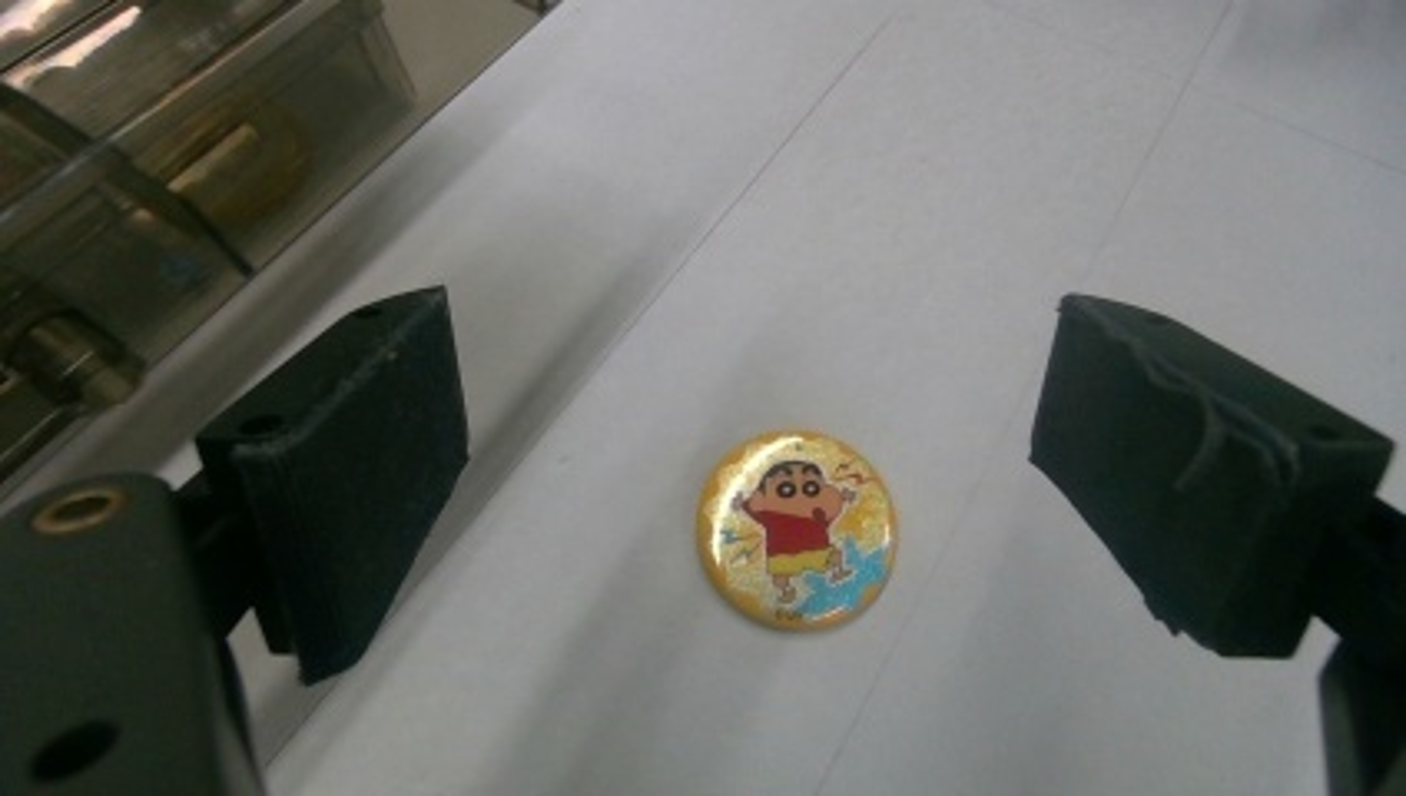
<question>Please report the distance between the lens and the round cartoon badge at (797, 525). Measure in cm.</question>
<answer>15.7 cm</answer>
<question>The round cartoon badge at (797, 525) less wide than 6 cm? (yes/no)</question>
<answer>yes</answer>
